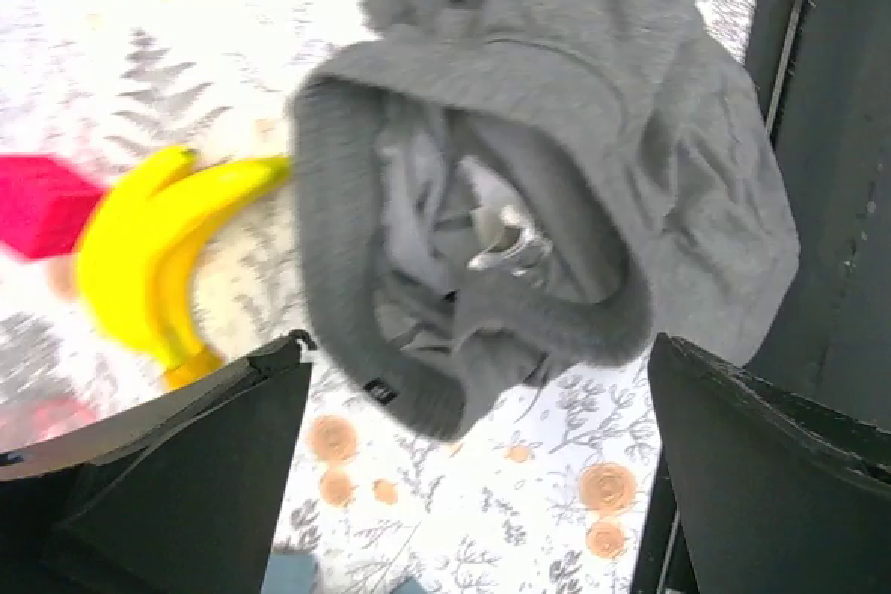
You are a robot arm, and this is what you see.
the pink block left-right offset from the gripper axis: Left 11.4 in
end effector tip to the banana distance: 11.4 in
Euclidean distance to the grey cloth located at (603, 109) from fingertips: 5.8 in
